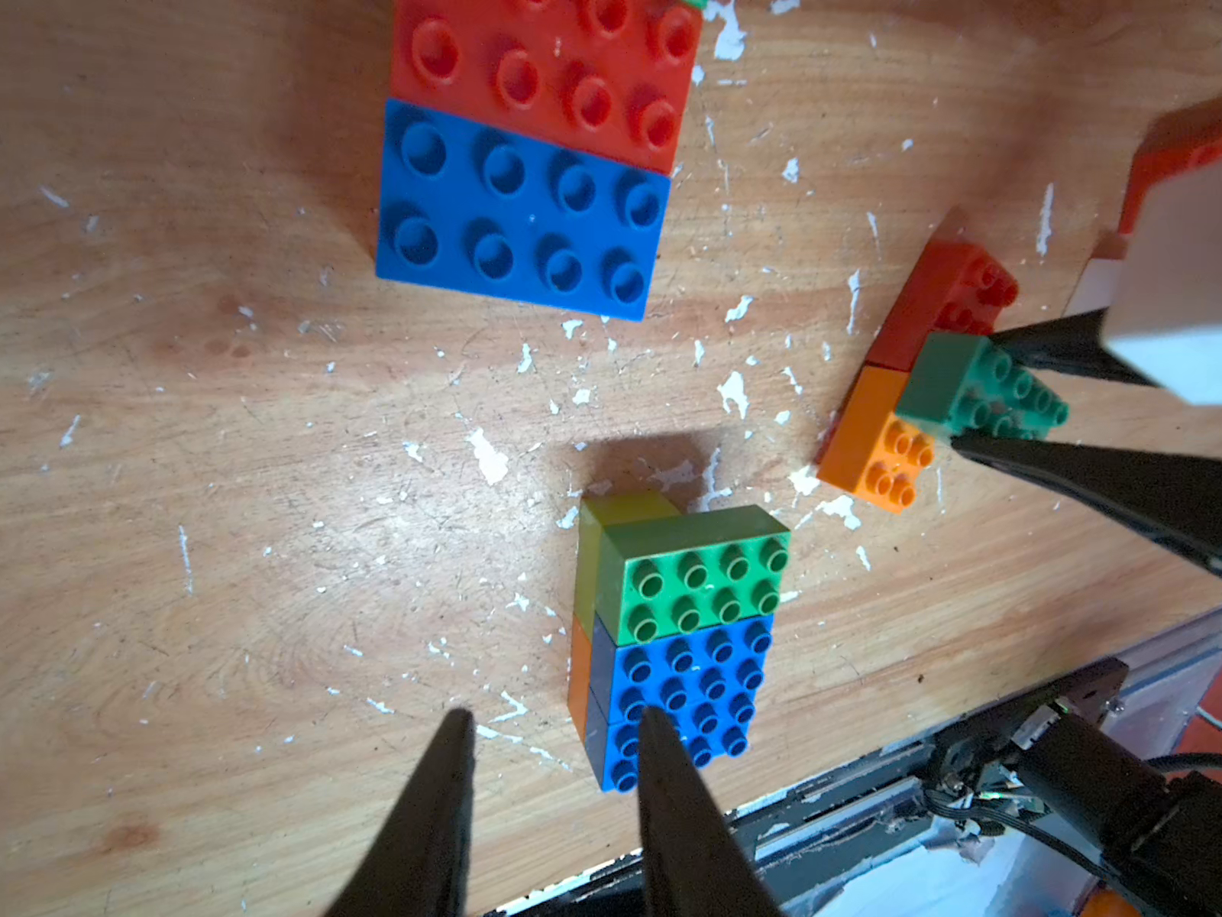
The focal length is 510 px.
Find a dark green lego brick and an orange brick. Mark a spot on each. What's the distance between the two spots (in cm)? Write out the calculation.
Dark green lego brick: pixel (686, 571), depth: about 16.2 cm
Orange brick: pixel (875, 460), depth: about 20.4 cm
Offset in the image plane: about 9.1 cm
Depth offset = 20.4 - 16.2 = 4.2 cm
Straight-line distance = sqrt(offset in the image plane^2 + depth offset^2) = sqrt(9.1^2 + 4.2^2) = 10.0 cm
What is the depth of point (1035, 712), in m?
0.372
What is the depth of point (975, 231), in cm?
20.9
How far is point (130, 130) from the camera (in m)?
0.116
